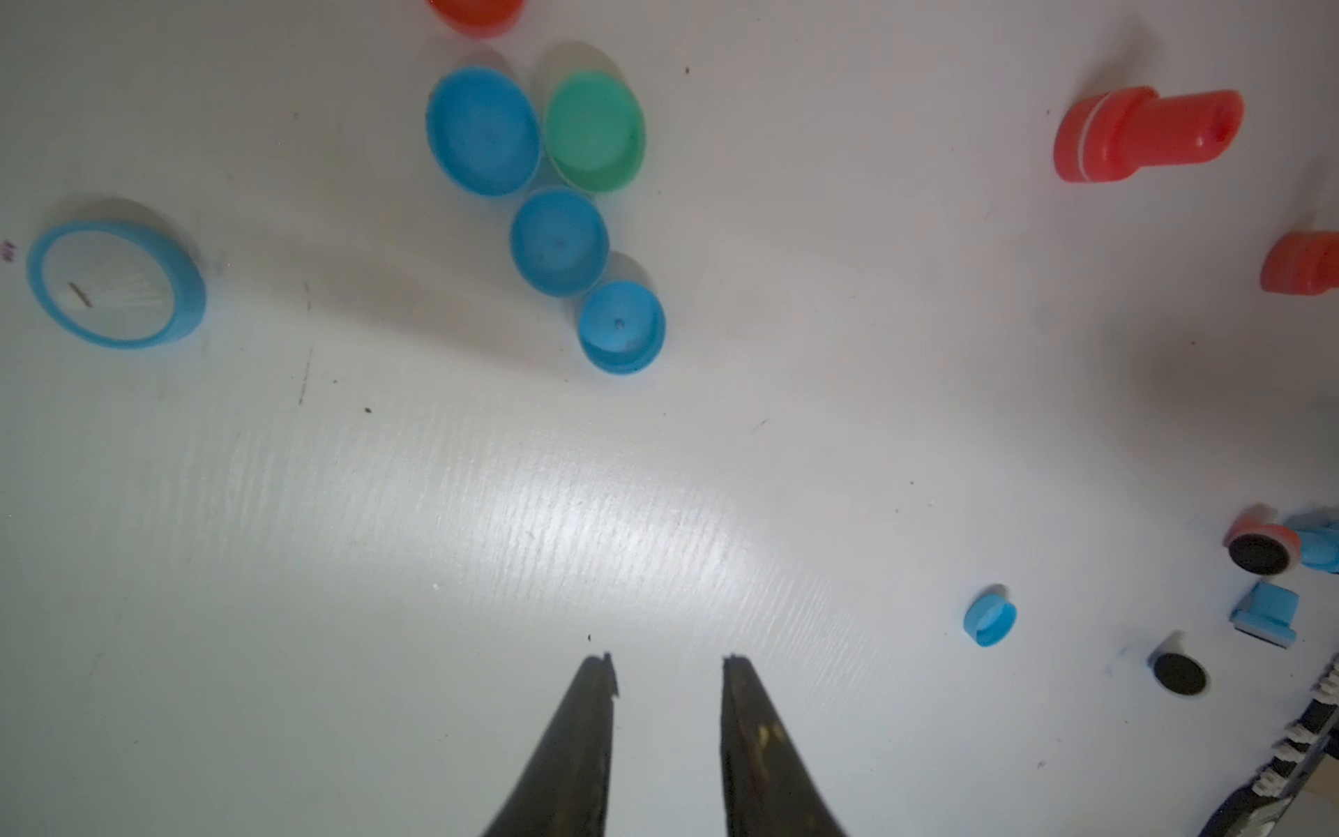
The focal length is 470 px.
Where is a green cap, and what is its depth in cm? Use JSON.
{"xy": [595, 131], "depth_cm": 12.2}
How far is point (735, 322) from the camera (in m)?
0.154
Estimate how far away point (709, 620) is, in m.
0.192
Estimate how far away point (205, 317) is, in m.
0.114
